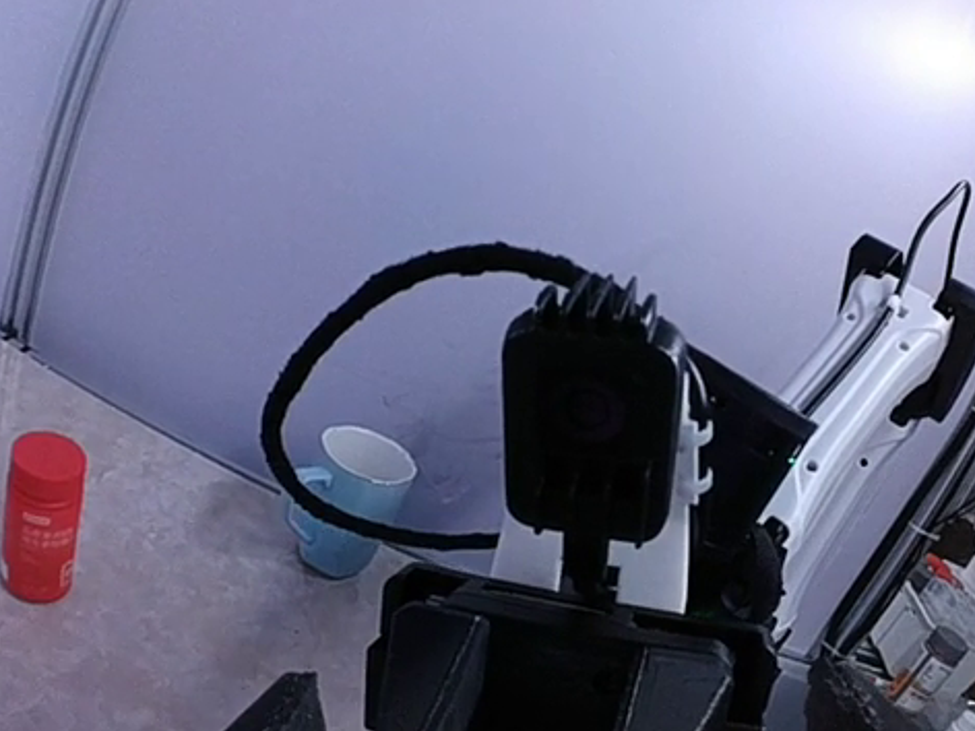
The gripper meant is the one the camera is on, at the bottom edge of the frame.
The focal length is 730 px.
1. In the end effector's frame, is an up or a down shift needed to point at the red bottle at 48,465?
Down
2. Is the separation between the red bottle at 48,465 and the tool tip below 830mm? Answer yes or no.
Yes
